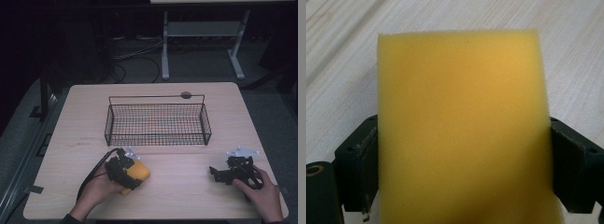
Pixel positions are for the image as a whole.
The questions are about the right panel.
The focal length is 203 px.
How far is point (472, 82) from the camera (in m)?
0.077
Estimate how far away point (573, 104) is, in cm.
12.5
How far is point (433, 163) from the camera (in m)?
0.074
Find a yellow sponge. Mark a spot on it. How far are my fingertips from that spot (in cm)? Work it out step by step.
Where the fingertips would meet: pixel (459, 125), depth ≈ 11.4 cm
Yellow sponge: pixel (461, 126), depth ≈ 7.5 cm
Ahead = object depth − fingertip depth = 7.5 − 11.4 = -3.9 cm
Right of the fingertips ≈ -0.3 cm
Down from the fingertips ≈ -0.2 cm
Straight-line distance = √(ahead² + right² + down²) = √((-3.9)² + (-0.3)² + (-0.2)²) = 3.9 cm
